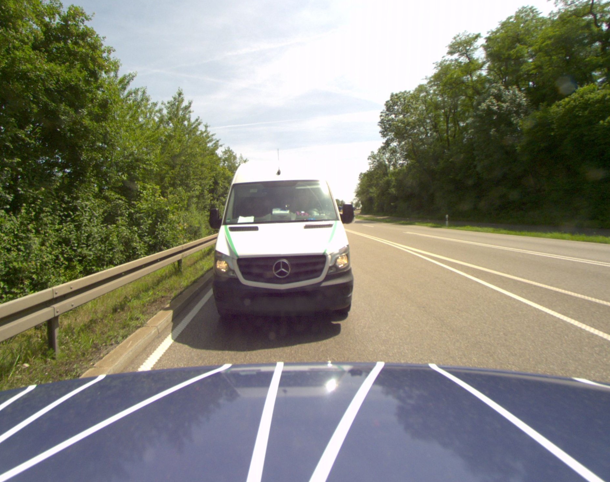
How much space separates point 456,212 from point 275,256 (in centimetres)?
3762

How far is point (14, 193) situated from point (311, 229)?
18.8 feet

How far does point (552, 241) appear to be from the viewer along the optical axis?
564 inches

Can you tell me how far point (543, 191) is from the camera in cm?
2798

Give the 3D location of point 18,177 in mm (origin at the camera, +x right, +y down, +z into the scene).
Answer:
(-5572, -1230, 5198)

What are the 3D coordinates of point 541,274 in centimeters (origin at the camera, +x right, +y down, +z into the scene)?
(547, 75, 754)

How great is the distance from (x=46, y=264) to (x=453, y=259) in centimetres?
1075

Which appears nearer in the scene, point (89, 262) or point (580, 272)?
point (89, 262)

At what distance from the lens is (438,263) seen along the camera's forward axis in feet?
30.1

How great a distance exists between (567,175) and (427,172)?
18682 millimetres

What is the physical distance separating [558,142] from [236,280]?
2642 centimetres

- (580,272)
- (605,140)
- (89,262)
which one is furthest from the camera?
(605,140)

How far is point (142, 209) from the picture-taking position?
31.7 feet

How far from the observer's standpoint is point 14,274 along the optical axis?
15.7ft

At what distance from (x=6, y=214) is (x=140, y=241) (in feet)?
13.2

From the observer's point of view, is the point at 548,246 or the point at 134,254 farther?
the point at 548,246

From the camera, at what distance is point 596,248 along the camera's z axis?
11758 mm

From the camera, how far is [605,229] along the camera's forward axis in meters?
19.3

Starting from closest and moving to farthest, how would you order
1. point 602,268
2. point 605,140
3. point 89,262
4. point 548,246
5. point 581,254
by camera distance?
point 89,262
point 602,268
point 581,254
point 548,246
point 605,140

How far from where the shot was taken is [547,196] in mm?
26239

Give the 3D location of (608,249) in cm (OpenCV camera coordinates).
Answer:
(1071, 20, 1160)

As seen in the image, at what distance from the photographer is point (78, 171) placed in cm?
676

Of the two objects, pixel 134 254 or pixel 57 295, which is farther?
pixel 134 254
